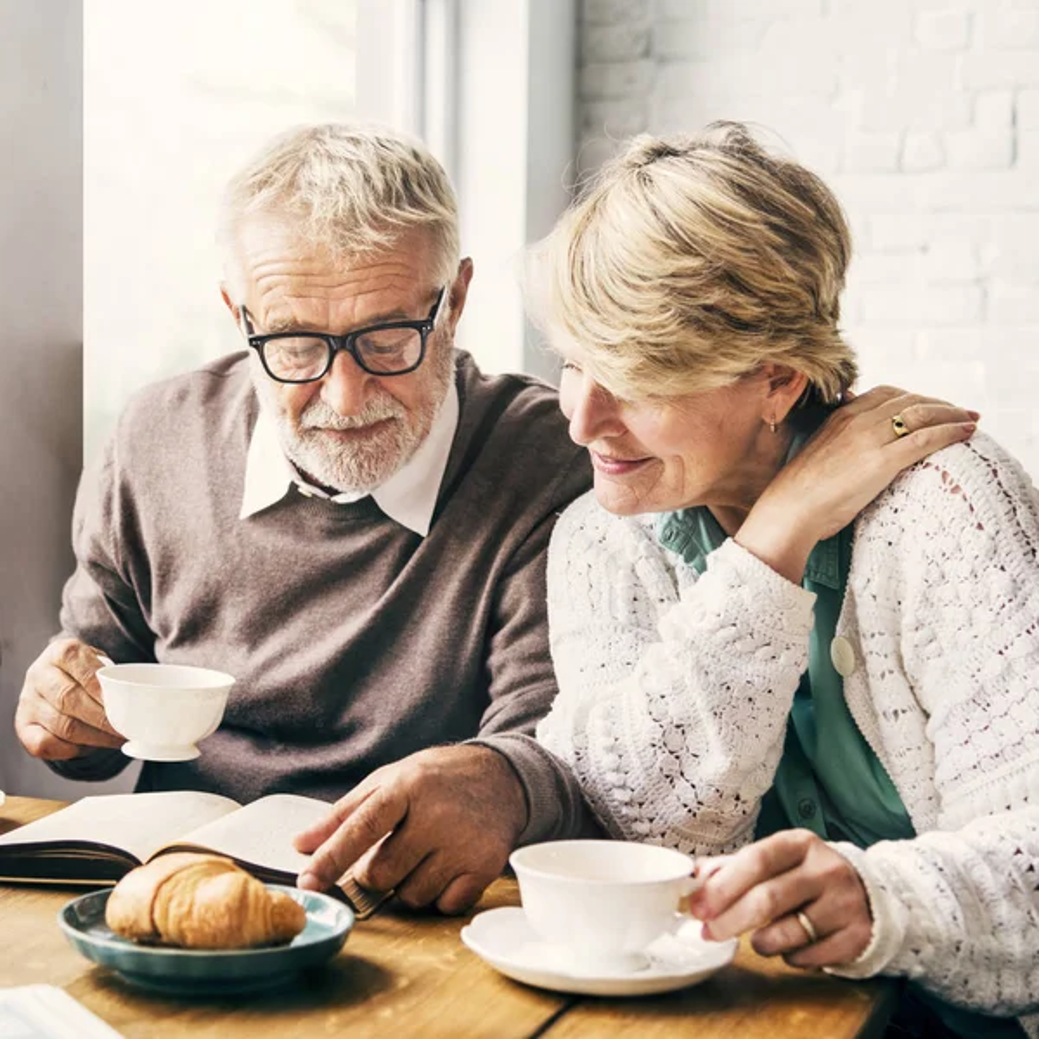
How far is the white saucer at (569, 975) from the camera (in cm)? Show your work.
Opposite edges: (460, 938), (732, 961)
Actual size ≈ 20.2 cm
Size in pixels = √((732 - 460)² + (961 - 938)²) = 273 px
Focal length ≈ 1480 px
Distance from the camera = focal length × actual size / size in pixels = 1480 × 20.2 / 273 = 109.5 cm
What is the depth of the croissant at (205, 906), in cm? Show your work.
Opposite edges: (109, 894), (306, 917)
Actual size ≈ 14.2 cm
Size in pixels = √((306 - 109)² + (917 - 894)²) = 198 px
Distance from the camera = focal length × actual size / size in pixels = 1480 × 14.2 / 198 = 106.1 cm
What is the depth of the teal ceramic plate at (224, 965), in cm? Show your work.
Opposite edges: (60, 928), (354, 922)
Actual size ≈ 20.7 cm
Size in pixels = √((354 - 60)² + (928 - 922)²) = 294 px
Distance from the camera = focal length × actual size / size in pixels = 1480 × 20.7 / 294 = 104.2 cm
